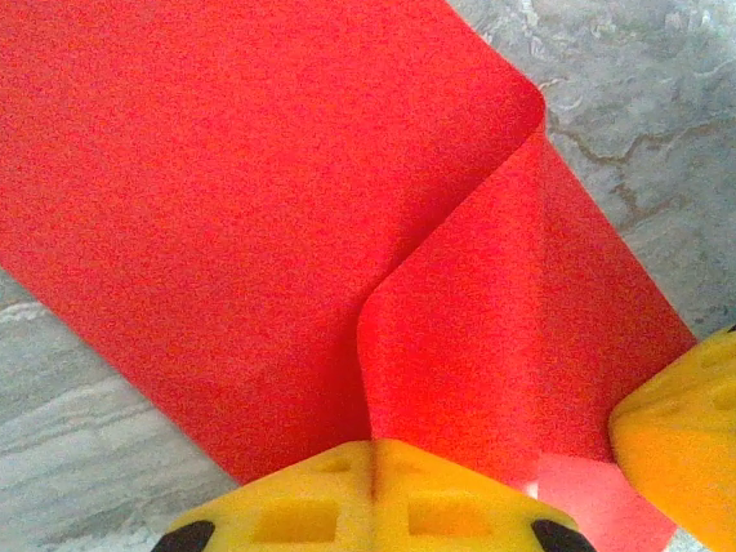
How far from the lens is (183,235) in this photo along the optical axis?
3.39 inches

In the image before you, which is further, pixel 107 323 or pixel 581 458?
pixel 581 458

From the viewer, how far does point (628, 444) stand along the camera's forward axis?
0.11 metres

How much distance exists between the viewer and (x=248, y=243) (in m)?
0.09

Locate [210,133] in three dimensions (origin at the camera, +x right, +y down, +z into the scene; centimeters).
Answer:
(-2.8, -2.5, 8.8)

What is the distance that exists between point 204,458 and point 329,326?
0.104 ft

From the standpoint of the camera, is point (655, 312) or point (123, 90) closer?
point (123, 90)

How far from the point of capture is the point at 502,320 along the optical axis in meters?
0.10

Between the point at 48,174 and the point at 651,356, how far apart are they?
0.13 metres

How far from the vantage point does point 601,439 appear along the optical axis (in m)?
0.11

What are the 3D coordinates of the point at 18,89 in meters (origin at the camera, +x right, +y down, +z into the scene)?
(-0.055, -0.030, 0.079)

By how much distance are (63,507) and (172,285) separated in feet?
0.13

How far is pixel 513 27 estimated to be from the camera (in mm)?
111

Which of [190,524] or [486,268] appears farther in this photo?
[486,268]

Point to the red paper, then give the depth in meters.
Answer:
[228, 188], 0.089 meters

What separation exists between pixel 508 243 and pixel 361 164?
3.4cm

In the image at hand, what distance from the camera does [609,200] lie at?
4.65 inches

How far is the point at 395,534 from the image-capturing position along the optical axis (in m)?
0.06
